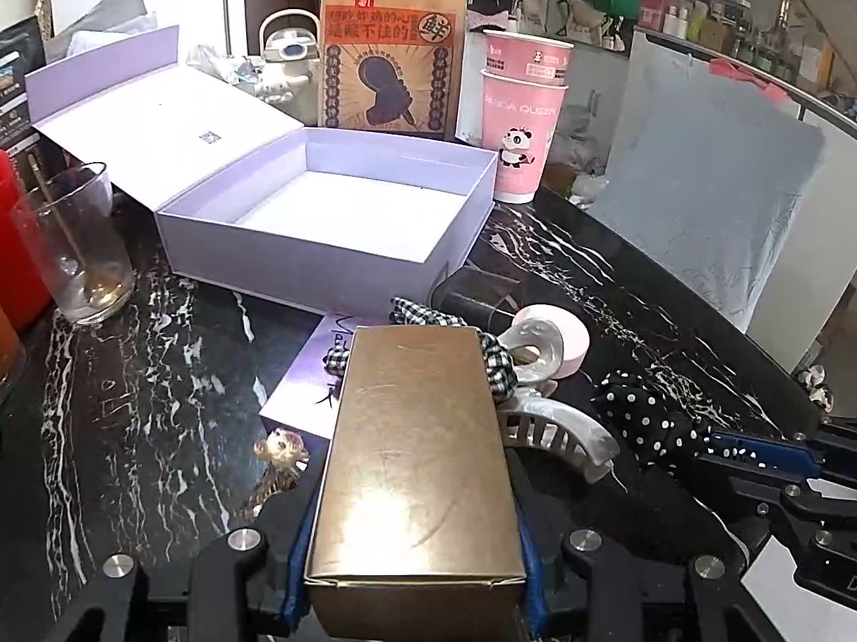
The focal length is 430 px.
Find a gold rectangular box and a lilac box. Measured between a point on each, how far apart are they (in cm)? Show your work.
Gold rectangular box: at (413, 544), depth ≈ 8.1 cm
Lilac box: at (315, 219), depth ≈ 38.2 cm
Gap in the image plane ≈ 17.9 cm
Depth gap = 38.2 − 8.1 = 30.1 cm
Total distance = √(gap in the image plane² + depth gap²) = √(17.9² + 30.1²) = 35.0 cm
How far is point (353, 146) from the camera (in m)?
0.431
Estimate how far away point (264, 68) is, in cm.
53.0
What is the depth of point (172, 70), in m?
0.394
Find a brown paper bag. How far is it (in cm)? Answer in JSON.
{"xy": [390, 38], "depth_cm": 37.0}
